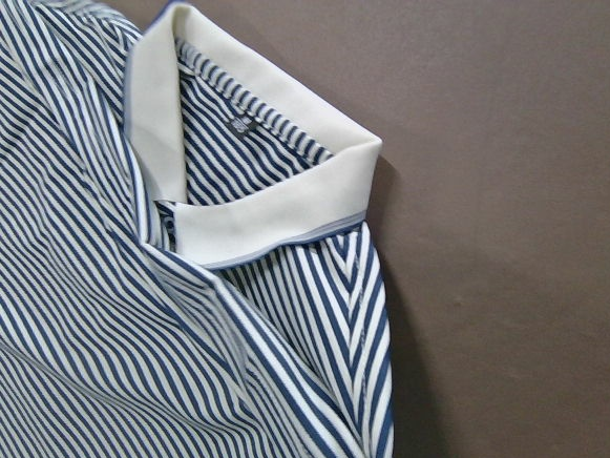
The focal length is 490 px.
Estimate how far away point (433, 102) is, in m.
0.23
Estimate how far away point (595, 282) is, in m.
0.20
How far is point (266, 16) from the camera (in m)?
0.27
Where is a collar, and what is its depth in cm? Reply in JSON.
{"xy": [320, 202], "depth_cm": 21.4}
